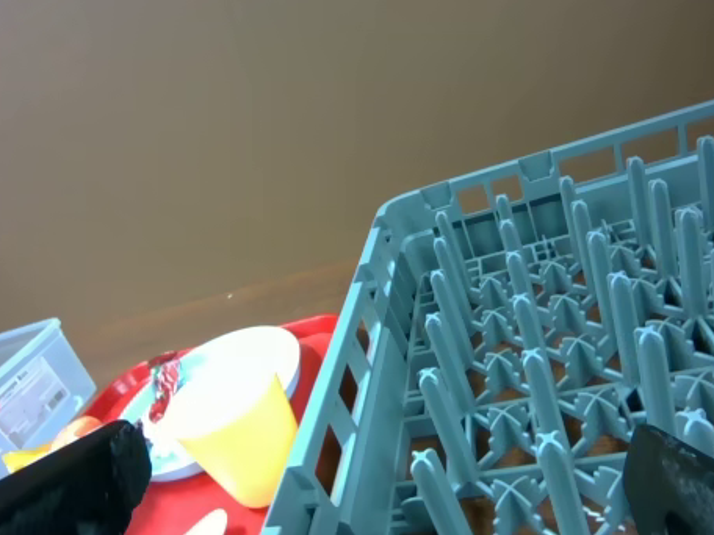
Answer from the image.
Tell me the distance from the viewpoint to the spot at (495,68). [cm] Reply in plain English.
The depth at the spot at (495,68) is 53.5 centimeters.
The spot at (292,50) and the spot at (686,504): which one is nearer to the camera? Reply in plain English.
Of the spot at (292,50) and the spot at (686,504), the lower depth value goes to the spot at (686,504).
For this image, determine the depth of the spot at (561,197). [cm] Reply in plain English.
The distance between the camera and the spot at (561,197) comes out to 44.5 centimeters.
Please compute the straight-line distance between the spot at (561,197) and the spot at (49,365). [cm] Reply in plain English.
The spot at (561,197) and the spot at (49,365) are 53.5 centimeters apart.
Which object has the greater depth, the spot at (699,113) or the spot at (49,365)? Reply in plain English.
When the spot at (699,113) and the spot at (49,365) are compared by camera distance, the farther is the spot at (49,365).
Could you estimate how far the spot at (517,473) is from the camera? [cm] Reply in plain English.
Along the camera's viewing axis, the spot at (517,473) is 27.2 centimeters out.
